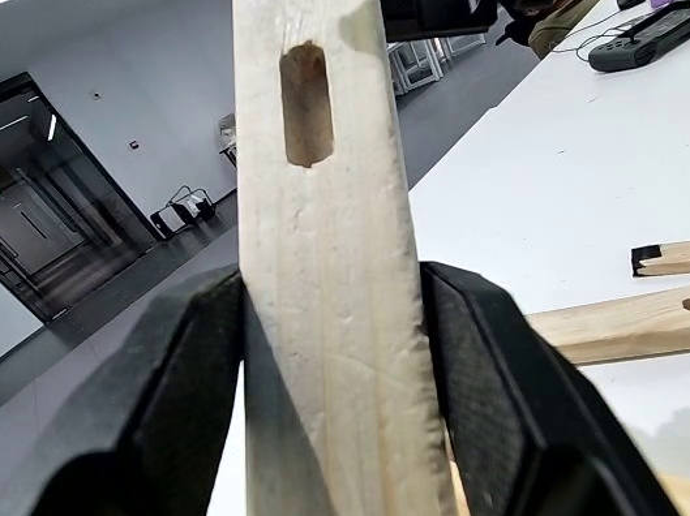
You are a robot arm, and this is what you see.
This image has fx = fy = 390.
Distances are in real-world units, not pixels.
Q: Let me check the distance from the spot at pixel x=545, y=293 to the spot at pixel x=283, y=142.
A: I get 265 millimetres.
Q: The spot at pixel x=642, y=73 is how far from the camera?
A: I'd estimate 517 millimetres.
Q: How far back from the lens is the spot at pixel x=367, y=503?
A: Close to 72 millimetres.
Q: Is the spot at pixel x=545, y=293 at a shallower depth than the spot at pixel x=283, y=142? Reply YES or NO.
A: NO.
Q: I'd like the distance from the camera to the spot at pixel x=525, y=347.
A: 61 millimetres, roughly.
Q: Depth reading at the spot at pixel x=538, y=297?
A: Its depth is about 295 millimetres.
